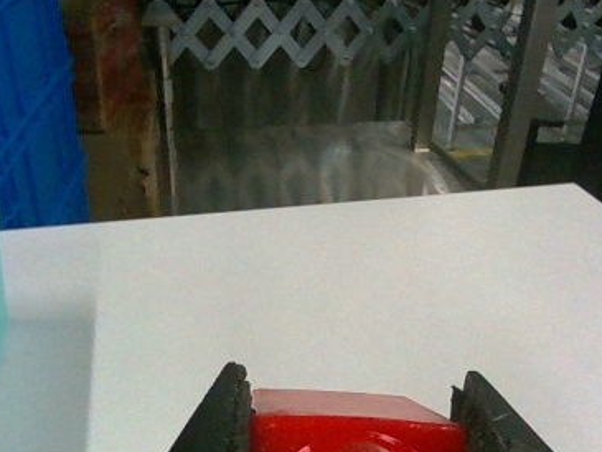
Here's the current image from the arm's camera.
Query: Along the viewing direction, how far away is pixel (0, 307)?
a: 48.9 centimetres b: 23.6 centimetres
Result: a
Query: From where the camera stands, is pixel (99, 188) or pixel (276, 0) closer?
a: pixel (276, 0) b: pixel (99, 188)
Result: b
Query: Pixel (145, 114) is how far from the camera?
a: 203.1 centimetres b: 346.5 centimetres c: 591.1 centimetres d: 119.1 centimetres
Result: d
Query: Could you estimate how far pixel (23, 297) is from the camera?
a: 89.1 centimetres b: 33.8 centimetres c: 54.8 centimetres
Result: c
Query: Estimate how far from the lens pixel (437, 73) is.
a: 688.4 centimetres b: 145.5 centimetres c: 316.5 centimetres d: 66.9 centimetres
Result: b
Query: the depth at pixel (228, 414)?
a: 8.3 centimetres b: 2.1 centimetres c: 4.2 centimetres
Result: a
